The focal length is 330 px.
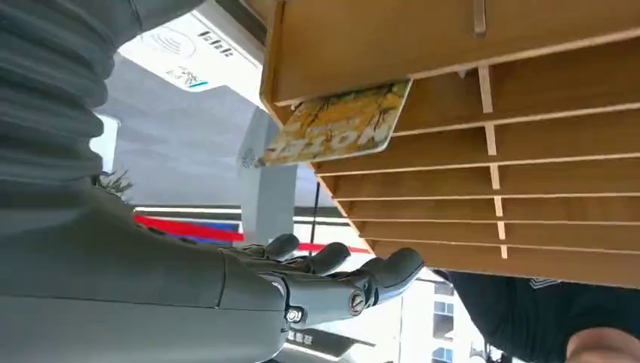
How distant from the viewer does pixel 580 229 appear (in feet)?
0.59

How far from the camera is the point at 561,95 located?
4.73 inches

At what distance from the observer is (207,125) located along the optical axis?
253.2 centimetres

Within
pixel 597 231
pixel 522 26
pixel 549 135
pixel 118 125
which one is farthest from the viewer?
pixel 118 125

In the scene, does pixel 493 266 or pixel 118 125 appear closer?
pixel 493 266

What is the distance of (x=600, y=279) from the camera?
0.19 meters

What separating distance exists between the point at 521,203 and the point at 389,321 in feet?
16.26

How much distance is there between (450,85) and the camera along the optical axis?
5.65 inches

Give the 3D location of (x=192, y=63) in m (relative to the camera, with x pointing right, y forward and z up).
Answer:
(-0.081, 0.206, 0.076)

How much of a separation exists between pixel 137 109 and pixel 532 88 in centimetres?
272.7

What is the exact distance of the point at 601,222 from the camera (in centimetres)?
15.9

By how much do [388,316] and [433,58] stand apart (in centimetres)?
503.8

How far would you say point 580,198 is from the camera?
167 millimetres

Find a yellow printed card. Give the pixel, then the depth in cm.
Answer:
(336, 122), 12.6 cm

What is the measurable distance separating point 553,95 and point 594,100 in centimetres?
1.2

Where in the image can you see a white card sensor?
(180, 45)

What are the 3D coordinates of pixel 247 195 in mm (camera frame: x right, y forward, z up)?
(-305, 1357, -49)

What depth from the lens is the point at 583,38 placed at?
9.8cm

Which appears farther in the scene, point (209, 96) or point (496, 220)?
point (209, 96)
